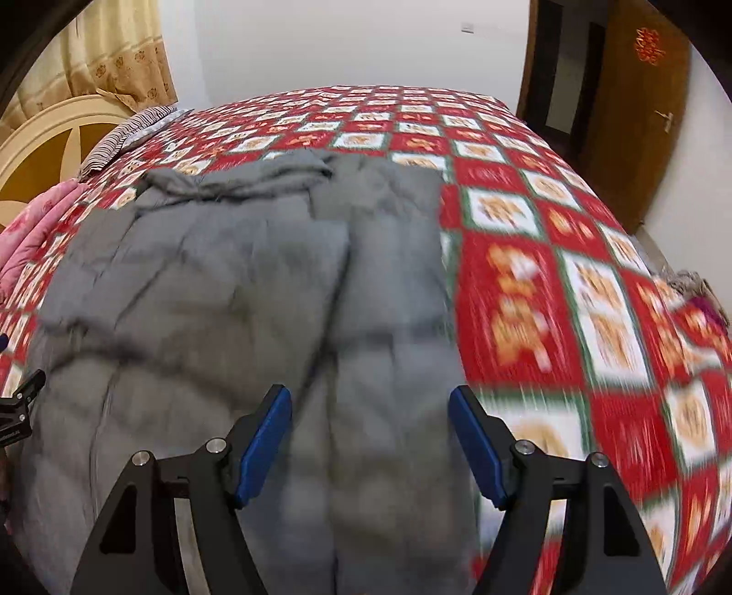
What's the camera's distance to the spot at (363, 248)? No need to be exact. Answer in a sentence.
From the lens, the spot at (363, 248) is about 0.17 metres away.
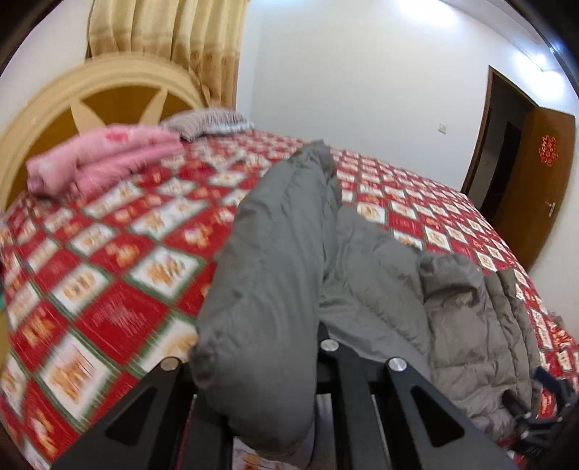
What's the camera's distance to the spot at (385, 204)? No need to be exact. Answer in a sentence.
From the lens, the spot at (385, 204) is about 0.57 metres away.
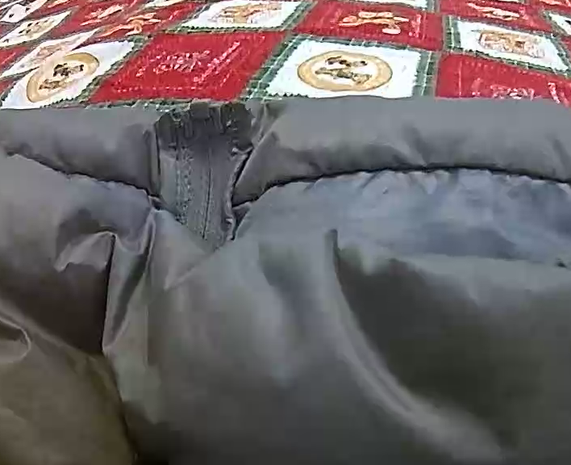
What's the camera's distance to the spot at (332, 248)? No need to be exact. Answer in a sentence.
From the lens, the spot at (332, 248) is about 0.08 metres away.
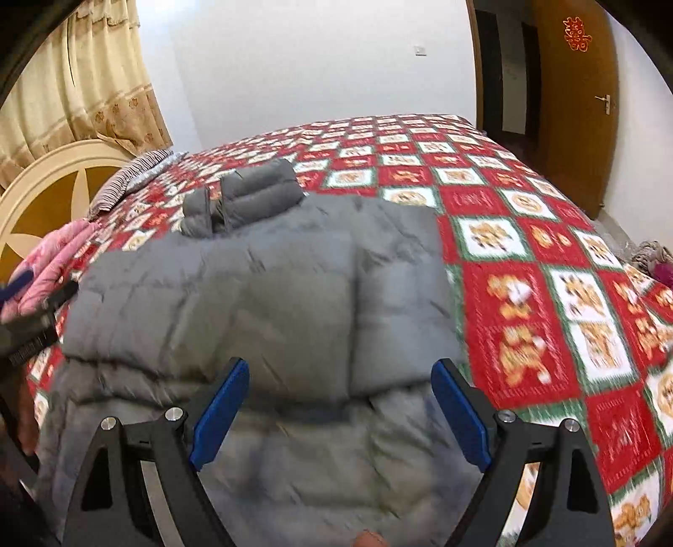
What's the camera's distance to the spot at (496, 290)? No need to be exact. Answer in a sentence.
From the lens, the spot at (496, 290) is about 0.20 metres away.
